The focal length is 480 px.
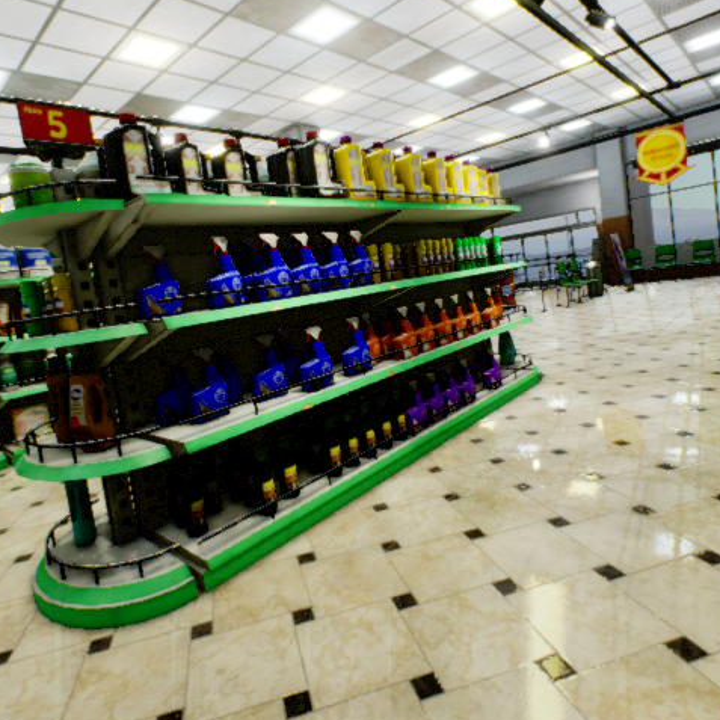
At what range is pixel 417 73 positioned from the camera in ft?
28.1

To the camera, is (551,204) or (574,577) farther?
(551,204)

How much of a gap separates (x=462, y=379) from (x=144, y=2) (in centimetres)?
563

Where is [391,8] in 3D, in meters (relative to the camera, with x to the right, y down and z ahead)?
(0.42, -4.83, 6.25)

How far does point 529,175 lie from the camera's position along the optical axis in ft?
57.5

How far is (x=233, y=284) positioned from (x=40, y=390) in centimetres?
370

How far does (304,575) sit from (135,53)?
7.17 metres

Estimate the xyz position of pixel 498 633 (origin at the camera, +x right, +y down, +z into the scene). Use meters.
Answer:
(0.51, 1.02, 1.97)

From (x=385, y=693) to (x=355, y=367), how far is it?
1.92 metres

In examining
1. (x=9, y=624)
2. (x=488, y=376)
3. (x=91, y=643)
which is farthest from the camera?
(x=488, y=376)

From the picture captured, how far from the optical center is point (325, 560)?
2.57 m

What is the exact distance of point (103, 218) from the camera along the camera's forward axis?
2.13 meters

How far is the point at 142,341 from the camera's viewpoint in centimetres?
240

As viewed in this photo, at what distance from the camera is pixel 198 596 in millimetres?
2373

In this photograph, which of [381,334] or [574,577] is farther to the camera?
[381,334]

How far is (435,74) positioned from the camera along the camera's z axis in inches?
345

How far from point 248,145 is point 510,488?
419 inches

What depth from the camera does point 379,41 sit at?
712 cm

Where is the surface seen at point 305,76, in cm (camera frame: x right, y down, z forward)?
(-95, -492, 788)

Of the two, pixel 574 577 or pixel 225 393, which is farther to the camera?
pixel 225 393

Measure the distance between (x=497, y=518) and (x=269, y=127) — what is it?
9.86 m

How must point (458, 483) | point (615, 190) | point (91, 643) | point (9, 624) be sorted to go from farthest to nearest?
point (615, 190), point (458, 483), point (9, 624), point (91, 643)

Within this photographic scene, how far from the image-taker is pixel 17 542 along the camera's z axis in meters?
3.16
